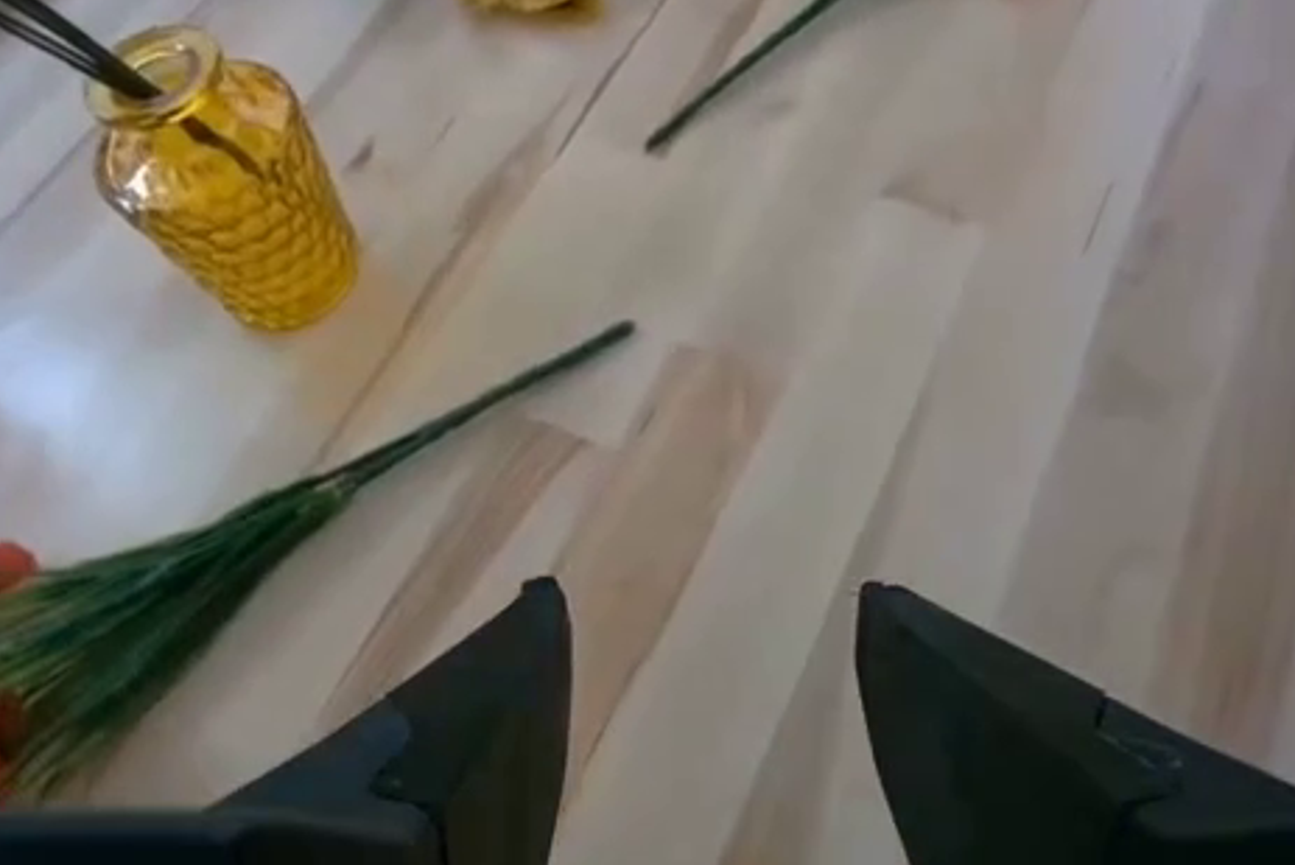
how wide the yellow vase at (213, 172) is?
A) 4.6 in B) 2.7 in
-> B) 2.7 in
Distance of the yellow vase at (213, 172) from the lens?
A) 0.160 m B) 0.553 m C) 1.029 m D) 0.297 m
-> D) 0.297 m
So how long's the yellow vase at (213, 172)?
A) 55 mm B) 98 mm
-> B) 98 mm
